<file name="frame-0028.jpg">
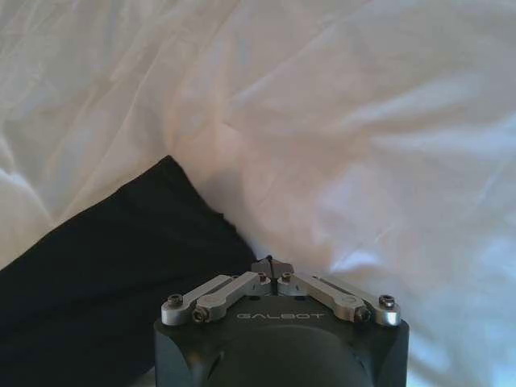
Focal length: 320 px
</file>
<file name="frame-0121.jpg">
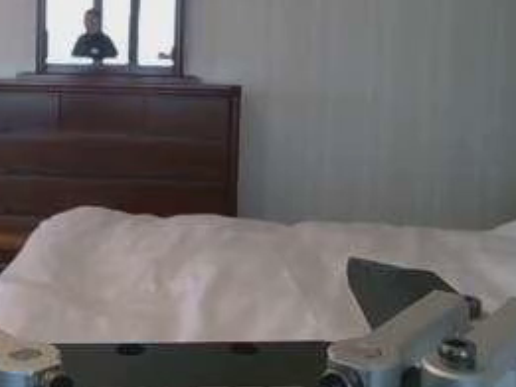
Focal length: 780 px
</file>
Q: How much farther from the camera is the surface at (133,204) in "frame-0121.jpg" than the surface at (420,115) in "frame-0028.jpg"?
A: 2.946 m
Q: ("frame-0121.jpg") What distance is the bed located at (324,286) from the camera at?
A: 1.315 m
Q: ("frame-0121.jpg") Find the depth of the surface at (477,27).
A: 3.761 m
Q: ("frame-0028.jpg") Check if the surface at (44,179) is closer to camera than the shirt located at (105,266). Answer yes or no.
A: no
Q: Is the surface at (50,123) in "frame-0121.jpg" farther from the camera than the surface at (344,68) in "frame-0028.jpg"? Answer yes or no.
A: yes
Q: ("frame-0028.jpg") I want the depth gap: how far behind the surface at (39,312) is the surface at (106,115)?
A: 0.128 m
